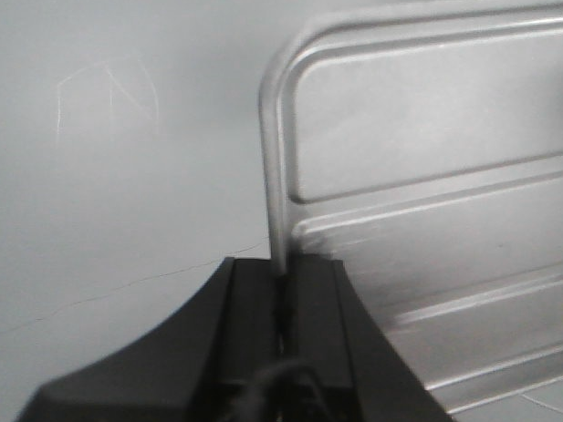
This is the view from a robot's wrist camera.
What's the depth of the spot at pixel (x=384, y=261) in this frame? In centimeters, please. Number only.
12

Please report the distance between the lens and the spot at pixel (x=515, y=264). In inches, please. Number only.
5

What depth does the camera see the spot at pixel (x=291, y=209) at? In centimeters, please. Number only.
11

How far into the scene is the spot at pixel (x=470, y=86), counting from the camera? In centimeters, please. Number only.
11

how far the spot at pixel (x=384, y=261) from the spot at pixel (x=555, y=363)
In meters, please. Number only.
0.08

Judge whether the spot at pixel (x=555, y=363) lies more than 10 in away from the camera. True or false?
false

